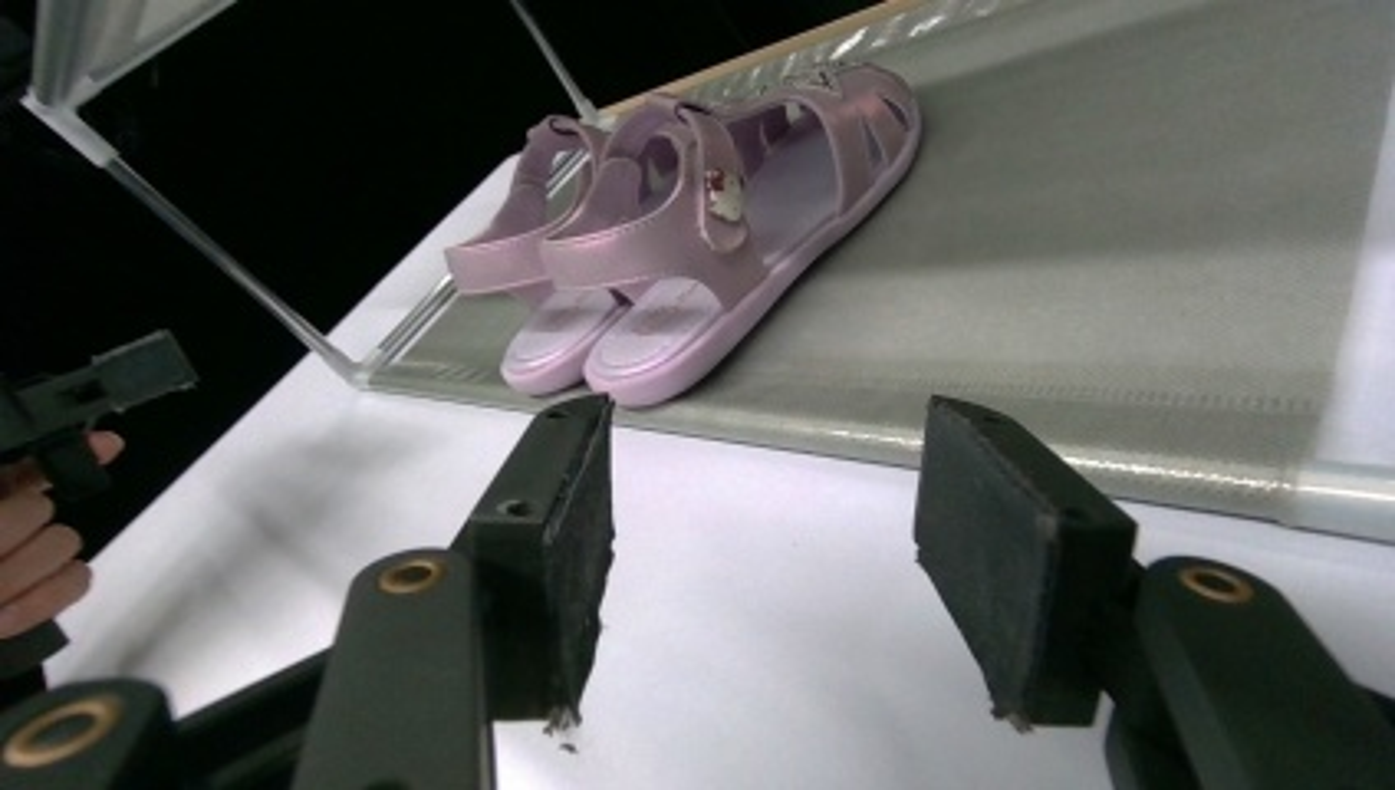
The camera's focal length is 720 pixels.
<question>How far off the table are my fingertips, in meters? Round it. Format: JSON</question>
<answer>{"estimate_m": 0.06}</answer>
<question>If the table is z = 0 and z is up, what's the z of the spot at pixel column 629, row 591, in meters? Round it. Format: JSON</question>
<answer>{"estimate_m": 0.00}</answer>
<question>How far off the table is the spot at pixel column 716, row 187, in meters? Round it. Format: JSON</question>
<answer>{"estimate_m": 0.05}</answer>
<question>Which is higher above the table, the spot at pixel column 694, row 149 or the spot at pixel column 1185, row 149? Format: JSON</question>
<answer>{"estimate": "spot at pixel column 694, row 149"}</answer>
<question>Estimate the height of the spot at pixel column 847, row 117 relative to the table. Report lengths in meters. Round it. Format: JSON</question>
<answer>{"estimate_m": 0.03}</answer>
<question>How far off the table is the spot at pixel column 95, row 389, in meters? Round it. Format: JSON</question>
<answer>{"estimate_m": 0.10}</answer>
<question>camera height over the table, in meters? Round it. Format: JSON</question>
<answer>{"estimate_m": 0.13}</answer>
